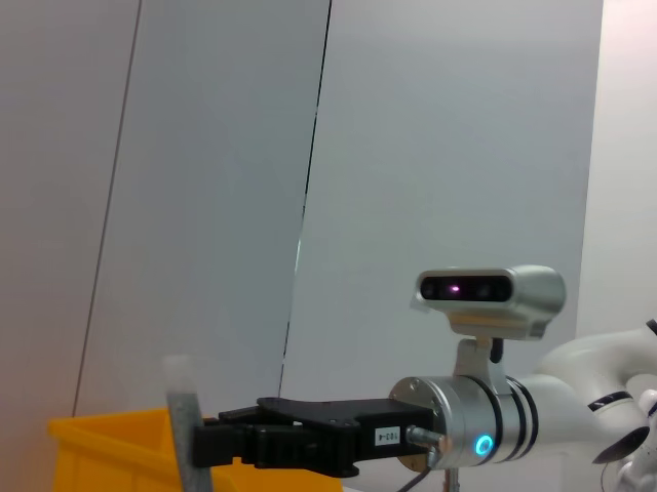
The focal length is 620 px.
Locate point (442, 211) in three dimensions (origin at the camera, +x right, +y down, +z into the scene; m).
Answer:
(0.175, -0.053, 0.901)

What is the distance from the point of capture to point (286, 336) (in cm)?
95.3

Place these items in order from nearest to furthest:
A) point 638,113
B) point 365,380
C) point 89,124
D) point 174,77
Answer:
1. point 89,124
2. point 174,77
3. point 365,380
4. point 638,113

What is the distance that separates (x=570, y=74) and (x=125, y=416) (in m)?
0.717

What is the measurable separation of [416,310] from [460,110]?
29.8cm

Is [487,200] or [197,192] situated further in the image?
[487,200]

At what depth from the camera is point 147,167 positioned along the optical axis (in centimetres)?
63.9

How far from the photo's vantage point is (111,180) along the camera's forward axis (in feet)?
1.956

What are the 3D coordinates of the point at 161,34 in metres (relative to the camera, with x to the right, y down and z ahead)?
(-0.164, -0.220, 0.645)

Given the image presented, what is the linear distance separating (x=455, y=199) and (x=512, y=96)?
6.48 inches

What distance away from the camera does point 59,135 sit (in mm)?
536

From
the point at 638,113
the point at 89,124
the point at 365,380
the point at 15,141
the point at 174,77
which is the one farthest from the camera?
the point at 638,113

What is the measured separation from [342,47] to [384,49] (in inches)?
2.71

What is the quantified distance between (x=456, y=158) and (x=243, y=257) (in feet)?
1.115

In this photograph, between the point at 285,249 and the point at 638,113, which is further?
the point at 638,113

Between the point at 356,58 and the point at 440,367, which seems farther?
the point at 356,58

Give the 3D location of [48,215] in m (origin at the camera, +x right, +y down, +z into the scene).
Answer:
(-0.231, -0.028, 0.533)

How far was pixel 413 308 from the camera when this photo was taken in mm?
896

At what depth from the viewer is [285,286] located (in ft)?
3.075

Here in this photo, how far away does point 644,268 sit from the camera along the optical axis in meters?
1.777

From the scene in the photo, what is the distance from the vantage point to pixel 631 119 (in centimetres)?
166.1

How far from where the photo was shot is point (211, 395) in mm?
780

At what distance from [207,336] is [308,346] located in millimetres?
220
